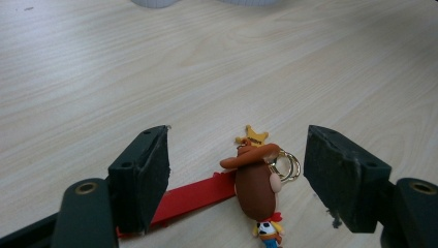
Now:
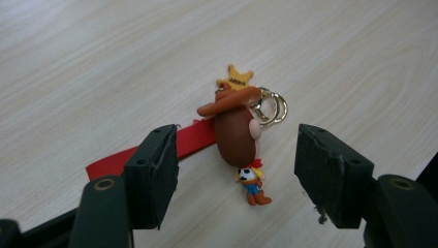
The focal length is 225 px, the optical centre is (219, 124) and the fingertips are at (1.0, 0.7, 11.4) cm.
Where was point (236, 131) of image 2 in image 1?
[257, 183]
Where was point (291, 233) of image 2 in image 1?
out of view
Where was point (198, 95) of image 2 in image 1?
[218, 150]
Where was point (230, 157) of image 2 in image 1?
[250, 209]
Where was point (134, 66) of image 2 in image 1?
[163, 120]
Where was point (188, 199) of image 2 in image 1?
out of view
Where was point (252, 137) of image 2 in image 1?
[273, 190]
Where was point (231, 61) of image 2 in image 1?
[248, 122]
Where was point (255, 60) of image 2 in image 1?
[269, 123]
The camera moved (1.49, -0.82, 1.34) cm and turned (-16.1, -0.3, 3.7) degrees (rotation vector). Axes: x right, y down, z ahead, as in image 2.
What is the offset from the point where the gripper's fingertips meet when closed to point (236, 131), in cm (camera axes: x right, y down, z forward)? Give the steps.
In image 1: (257, 183)
Lens distortion: small
Without the rotation = (257, 183) rotated by (16.1, 0.3, -3.7) degrees = (259, 116)
Shift in x = 259 - 236 = 23 px
Pixels from centre = 259 - 219 = 40 px
Depth = (focal length · move right - pixels from centre · move ahead) / shift = (225 · 1.49 - 40 · 1.34) / 23 = (335.25 - 53.6) / 23 = 281.65 / 23 = 12.2 cm
Right of the camera = (x - centre x) · depth / focal length = (236 - 219) · 12.2 / 225 = 0.9 cm
Down from the camera = (y - centre y) · depth / focal length = (131 - 124) · 12.2 / 225 = 0.4 cm
Offset = (right, down, depth) - fingertips = (0.9, 0.4, 12.2) - (1.0, 0.7, 11.4) = (-0.1, -0.3, 0.8) cm
Would closing now pinch that exact spot? maybe
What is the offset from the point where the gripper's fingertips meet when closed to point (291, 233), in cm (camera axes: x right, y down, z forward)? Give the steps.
In image 1: out of view, so can't triangulate
Depth by eye ≈ 13.7 cm
Right of the camera = (x - centre x) · depth / focal length = (291 - 219) · 13.7 / 225 = 4.4 cm
Down from the camera = (y - centre y) · depth / focal length = (233 - 124) · 13.7 / 225 = 6.6 cm
Offset = (right, down, depth) - fingertips = (4.4, 6.6, 13.7) - (1.0, 0.7, 11.4) = (3.4, 5.9, 2.3) cm
Would closing now pinch that exact spot? no
